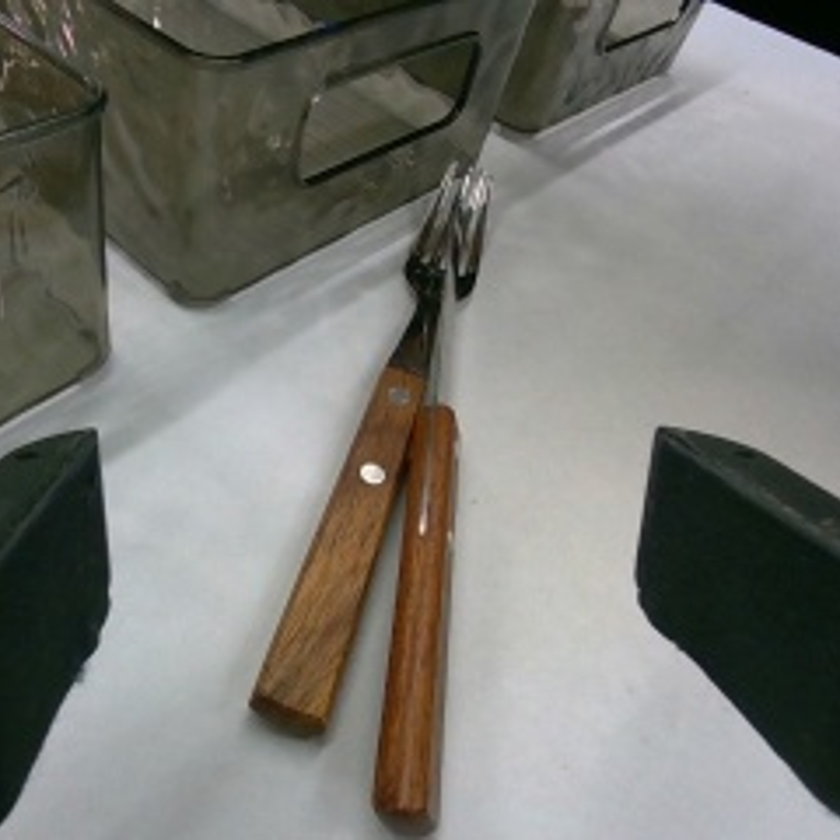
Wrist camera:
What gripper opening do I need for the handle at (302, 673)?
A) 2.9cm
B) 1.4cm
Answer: B
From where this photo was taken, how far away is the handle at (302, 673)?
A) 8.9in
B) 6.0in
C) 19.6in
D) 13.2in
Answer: B
